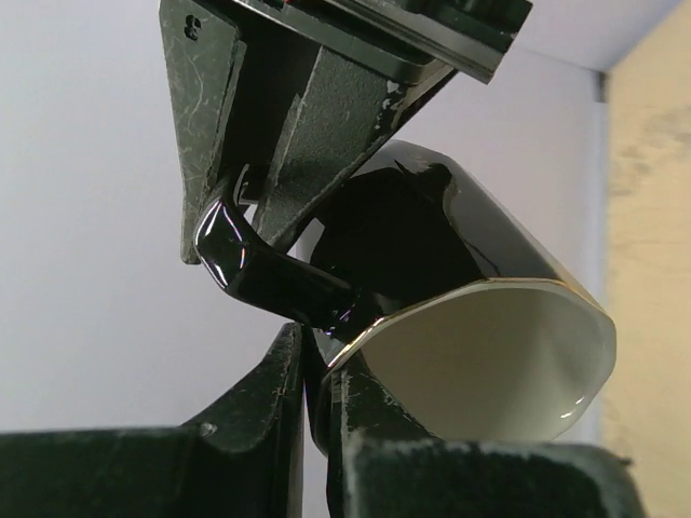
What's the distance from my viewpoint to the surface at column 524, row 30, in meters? 0.758 m
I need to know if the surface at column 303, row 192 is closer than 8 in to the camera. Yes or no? Yes
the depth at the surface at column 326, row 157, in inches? 4.4 in
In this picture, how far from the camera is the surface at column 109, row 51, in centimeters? 64.9 cm
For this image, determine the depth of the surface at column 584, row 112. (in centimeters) 77.9 cm
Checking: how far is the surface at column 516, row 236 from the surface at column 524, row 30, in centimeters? 77.6 cm
